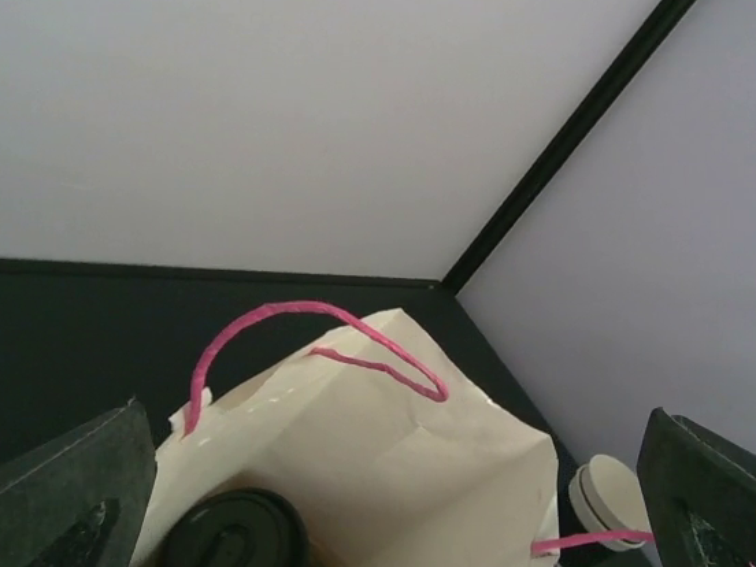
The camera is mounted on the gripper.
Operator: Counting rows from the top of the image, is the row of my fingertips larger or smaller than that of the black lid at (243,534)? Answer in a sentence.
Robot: The row number is smaller for the fingertips.
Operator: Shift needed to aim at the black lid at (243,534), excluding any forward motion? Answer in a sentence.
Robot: To line the gripper up with the black lid at (243,534), it should move 93 millimeters to the left and 215 millimeters down.
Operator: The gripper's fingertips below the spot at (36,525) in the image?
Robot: No.
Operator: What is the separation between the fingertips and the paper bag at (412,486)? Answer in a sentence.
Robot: The paper bag at (412,486) lies roughly 259 millimeters from the fingertips.
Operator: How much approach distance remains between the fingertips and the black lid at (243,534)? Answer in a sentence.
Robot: The forward distance from the fingertips along the gripper's pointing direction to the black lid at (243,534) is 142 millimeters.
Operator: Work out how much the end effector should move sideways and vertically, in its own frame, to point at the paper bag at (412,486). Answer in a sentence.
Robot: Aligning the claw with the paper bag at (412,486) in gripper coordinates takes 9 millimeters to the right and 200 millimeters down.
